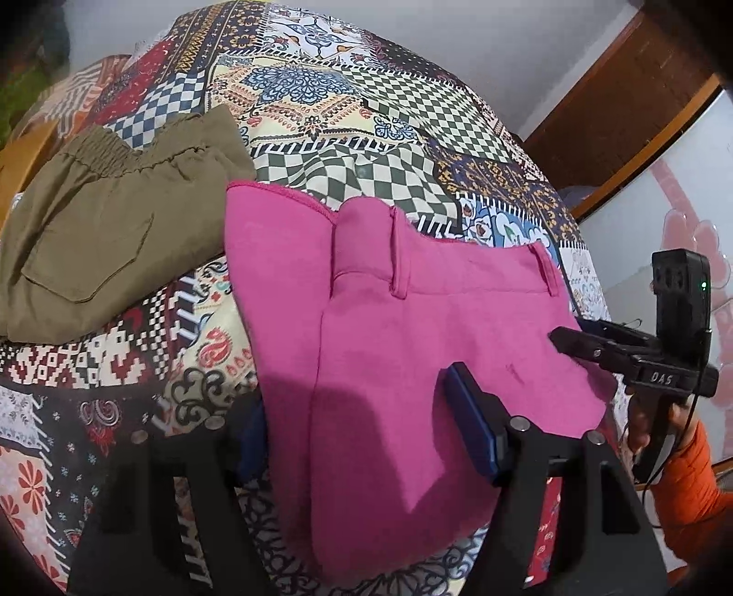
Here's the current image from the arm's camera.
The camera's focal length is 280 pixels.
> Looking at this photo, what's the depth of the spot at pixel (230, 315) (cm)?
About 10.9 centimetres.
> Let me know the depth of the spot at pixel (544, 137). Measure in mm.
About 1581 millimetres.
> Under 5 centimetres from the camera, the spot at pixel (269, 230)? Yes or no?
No.
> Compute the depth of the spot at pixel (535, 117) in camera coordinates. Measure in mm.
About 1612 millimetres.
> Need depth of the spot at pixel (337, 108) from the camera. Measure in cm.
About 22.5 centimetres.
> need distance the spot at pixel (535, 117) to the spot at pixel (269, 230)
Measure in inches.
About 96.7 inches.
